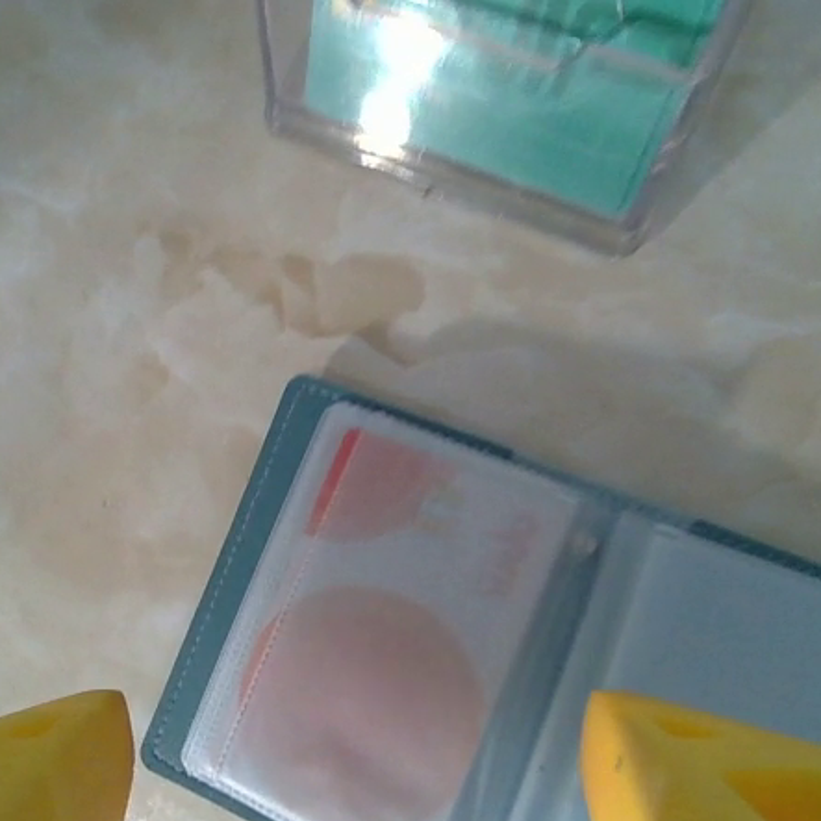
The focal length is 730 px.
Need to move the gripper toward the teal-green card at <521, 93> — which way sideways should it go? right
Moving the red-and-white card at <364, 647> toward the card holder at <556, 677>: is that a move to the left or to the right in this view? right
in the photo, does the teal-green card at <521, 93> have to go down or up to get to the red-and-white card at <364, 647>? down
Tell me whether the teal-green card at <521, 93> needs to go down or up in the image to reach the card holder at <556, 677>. down
